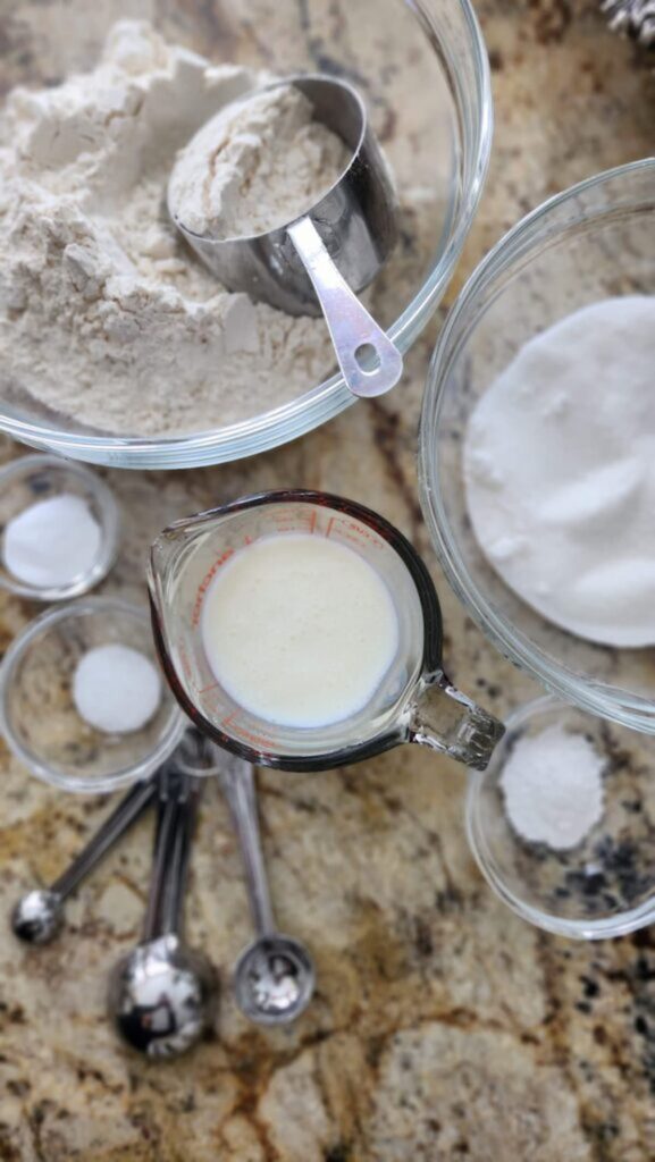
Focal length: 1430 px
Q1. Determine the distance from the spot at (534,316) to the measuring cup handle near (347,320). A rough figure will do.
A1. About 122mm.

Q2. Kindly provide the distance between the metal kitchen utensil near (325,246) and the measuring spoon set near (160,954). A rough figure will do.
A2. About 277mm.

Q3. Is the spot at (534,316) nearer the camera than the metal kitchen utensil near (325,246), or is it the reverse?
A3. The metal kitchen utensil near (325,246).

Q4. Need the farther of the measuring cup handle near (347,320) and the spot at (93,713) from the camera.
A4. The spot at (93,713).

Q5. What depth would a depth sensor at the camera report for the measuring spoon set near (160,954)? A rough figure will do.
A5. About 559mm.

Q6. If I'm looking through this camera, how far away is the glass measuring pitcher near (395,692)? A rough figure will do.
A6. About 505mm.

